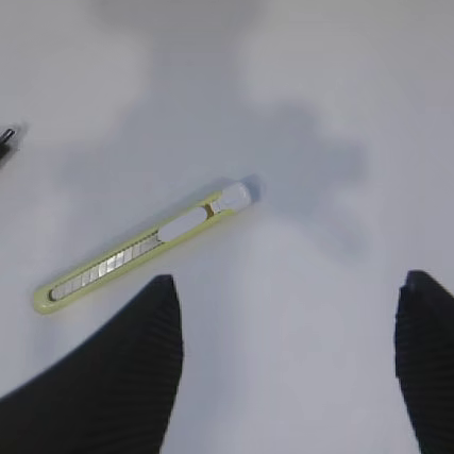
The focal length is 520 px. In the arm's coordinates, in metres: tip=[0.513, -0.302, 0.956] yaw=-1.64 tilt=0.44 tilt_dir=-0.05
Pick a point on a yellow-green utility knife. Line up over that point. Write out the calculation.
Yellow-green utility knife: pixel (229, 201)
Spot straight below the gripper: (282, 228)
Error right in the picture ~ -0.029 m
Error up in the picture ~ 0.015 m
Picture right, in the arm's axes = (cos(yaw), sin(yaw)) = (cos(-1.64), sin(-1.64)) = (-0.069, -0.998)
Picture up, in the arm's axes = (-sin(yaw), cos(yaw)) = (0.998, -0.069)
Move = error right * picture right + error up * picture up = -0.029 * (-0.069, -0.998) + 0.015 * (0.998, -0.069) = (0.017, 0.028) m
Target = tip + move = (0.513, -0.302) + (0.017, 0.028) = (0.530, -0.274) m
Length of the move = sqrt(0.017**2 + 0.028**2) = 0.033 m
Lined up before the move (within 0.02 m)? 0.033 >= 0.02, so no
